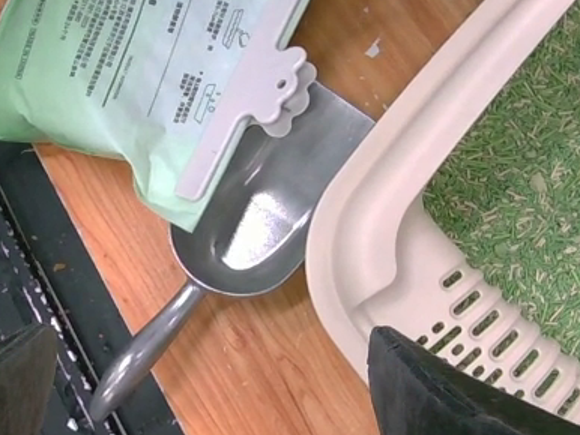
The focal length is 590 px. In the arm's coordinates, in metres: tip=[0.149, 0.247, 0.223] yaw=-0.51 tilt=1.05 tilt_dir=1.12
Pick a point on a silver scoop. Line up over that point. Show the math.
Silver scoop: at (262, 231)
Spot straight below the gripper: (258, 358)
Offset right in the picture ≈ 0.003 m
Offset up in the picture ≈ 0.077 m
Picture right, in the arm's axes = (cos(yaw), sin(yaw)) = (cos(-0.51), sin(-0.51)) = (0.873, -0.488)
Picture up, in the arm's axes = (-sin(yaw), cos(yaw)) = (0.488, 0.873)
Move = offset right × picture right + offset up × picture up = 0.003 × (0.873, -0.488) + 0.077 × (0.488, 0.873) = (0.040, 0.066) m
New position = tip + move = (0.149, 0.247) + (0.040, 0.066) = (0.189, 0.313) m
Length of the move = √(0.040² + 0.066²) = 0.077 m
Lined up already (within 0.02 m)? 0.077 ≥ 0.02, so no
